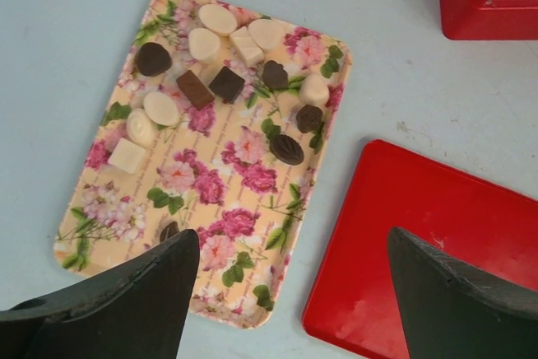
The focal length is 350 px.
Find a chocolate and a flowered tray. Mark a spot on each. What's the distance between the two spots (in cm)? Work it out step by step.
Chocolate: at (227, 82), depth ≈ 34.2 cm
Flowered tray: at (122, 212), depth ≈ 34.2 cm
Offset across the image ≈ 16.1 cm
Depth offset = 34.2 - 34.2 = 0.0 cm
Distance = √(offset across the image² + depth offset²) = √(16.1² + 0.0²) = 16.1 cm
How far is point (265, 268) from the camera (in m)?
0.342
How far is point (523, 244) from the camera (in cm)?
35.2
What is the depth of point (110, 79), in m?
0.359
